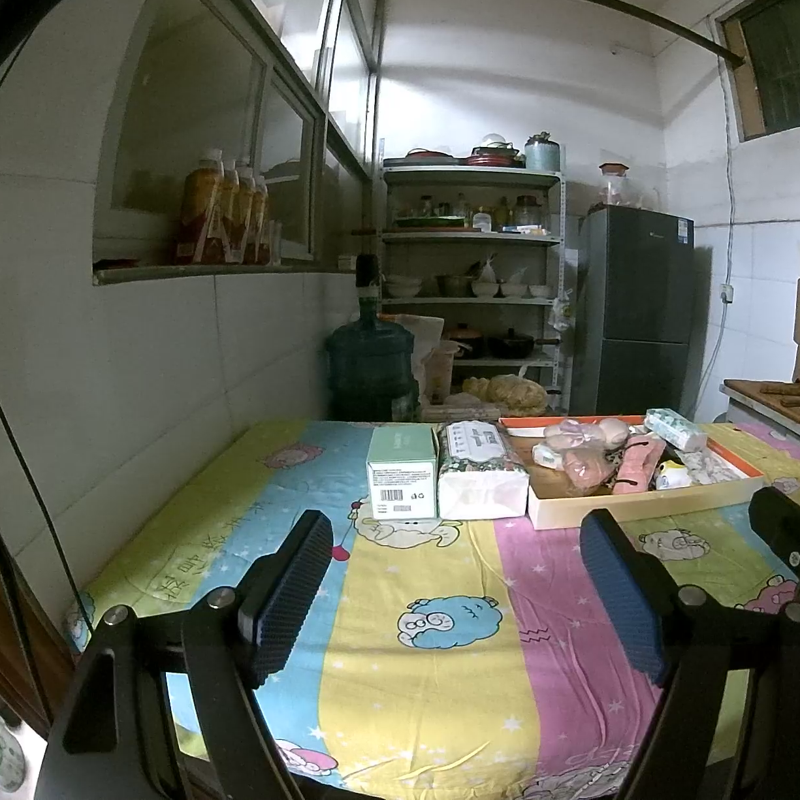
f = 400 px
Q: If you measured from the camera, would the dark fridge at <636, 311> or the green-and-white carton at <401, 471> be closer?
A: green-and-white carton
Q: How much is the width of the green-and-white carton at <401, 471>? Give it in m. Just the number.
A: 0.066
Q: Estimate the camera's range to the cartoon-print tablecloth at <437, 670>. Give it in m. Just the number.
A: 0.214
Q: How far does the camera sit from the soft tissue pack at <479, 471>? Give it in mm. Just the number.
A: 365
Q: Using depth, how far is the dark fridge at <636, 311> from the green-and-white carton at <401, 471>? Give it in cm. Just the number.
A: 198.6
